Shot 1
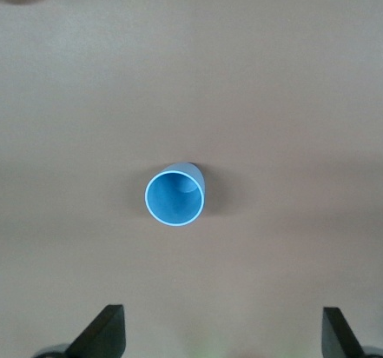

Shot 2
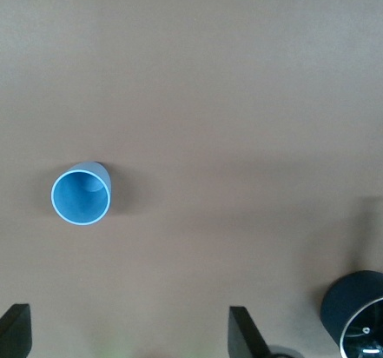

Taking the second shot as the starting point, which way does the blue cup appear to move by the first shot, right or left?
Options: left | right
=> right
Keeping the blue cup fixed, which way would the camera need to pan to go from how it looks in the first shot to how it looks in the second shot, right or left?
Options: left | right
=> right
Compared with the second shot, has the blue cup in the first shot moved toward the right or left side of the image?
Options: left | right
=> right
